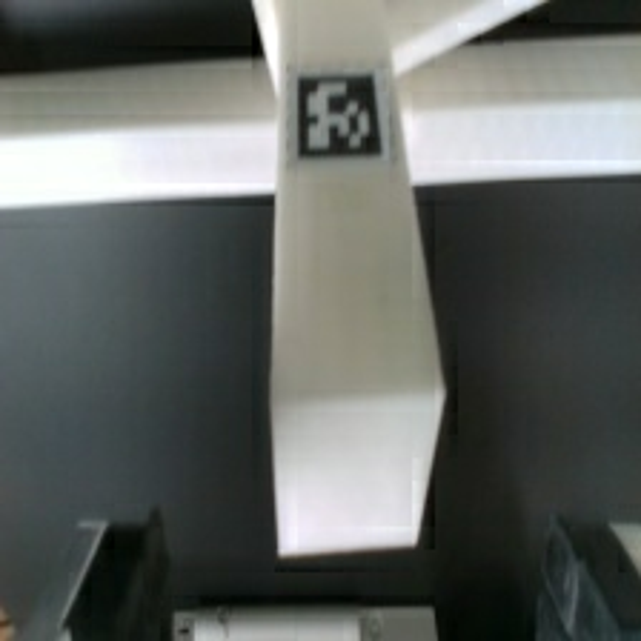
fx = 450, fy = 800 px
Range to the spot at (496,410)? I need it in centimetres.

31.2

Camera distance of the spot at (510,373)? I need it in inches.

11.7

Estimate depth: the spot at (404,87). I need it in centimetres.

19.1

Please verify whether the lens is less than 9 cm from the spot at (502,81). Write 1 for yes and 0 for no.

0

